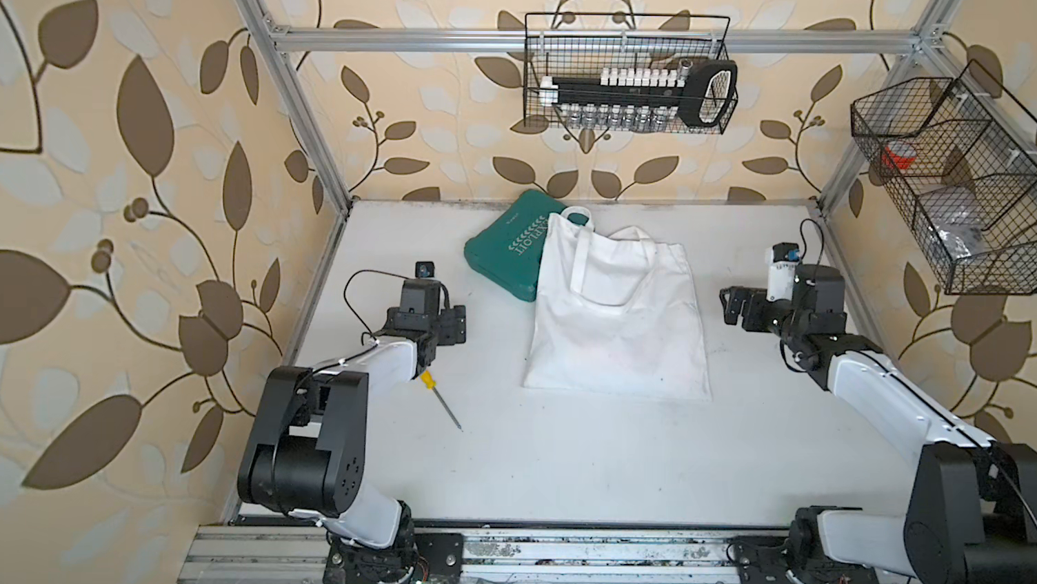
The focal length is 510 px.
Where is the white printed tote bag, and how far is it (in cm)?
(618, 311), 99.3 cm
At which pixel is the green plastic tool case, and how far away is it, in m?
(507, 252), 1.070 m
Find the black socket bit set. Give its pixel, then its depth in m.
(703, 93), 0.851 m
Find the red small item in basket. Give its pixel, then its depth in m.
(902, 153), 0.888 m
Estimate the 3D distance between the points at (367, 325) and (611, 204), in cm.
67.6
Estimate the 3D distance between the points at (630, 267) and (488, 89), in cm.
47.0
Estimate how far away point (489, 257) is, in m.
1.06
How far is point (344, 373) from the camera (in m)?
0.50
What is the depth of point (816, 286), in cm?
67.6
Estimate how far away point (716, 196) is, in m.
1.25
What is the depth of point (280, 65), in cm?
96.0
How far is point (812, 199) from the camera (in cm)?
126.7
